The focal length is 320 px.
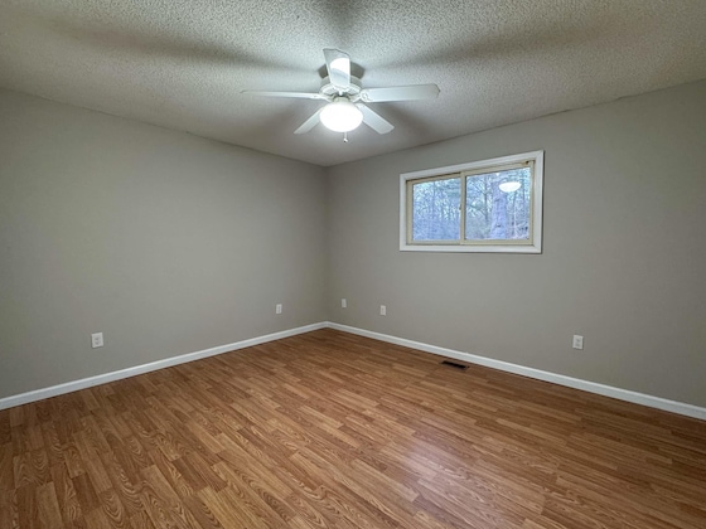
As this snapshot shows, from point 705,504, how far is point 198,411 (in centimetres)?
293

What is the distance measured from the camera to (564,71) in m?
2.02

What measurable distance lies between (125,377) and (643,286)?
173 inches

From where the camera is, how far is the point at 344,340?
411 centimetres

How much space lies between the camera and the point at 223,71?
2.02m

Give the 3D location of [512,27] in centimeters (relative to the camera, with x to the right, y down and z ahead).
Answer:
(82, -123, 160)

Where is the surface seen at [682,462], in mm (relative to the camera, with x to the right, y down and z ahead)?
(1852, 1112, 1800)

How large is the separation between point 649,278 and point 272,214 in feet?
12.2

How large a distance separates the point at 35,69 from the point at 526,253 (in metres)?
3.94

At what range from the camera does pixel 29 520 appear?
1.43 meters

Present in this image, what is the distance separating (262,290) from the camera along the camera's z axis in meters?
3.99

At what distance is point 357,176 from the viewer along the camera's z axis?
14.0 feet

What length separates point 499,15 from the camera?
1.52 m

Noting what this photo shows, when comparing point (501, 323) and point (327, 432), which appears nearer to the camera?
point (327, 432)

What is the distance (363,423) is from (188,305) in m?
2.22

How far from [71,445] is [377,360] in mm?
2442

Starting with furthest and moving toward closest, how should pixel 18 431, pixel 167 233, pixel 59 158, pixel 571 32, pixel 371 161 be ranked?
pixel 371 161 > pixel 167 233 > pixel 59 158 > pixel 18 431 > pixel 571 32

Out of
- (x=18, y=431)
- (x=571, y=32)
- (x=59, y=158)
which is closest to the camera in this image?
(x=571, y=32)

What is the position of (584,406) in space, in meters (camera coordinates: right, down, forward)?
(1.76, 1.08, 2.43)

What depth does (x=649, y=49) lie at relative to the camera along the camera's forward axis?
5.81 ft

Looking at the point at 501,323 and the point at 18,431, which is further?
the point at 501,323

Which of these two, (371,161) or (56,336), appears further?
(371,161)

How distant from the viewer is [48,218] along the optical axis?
2.50m
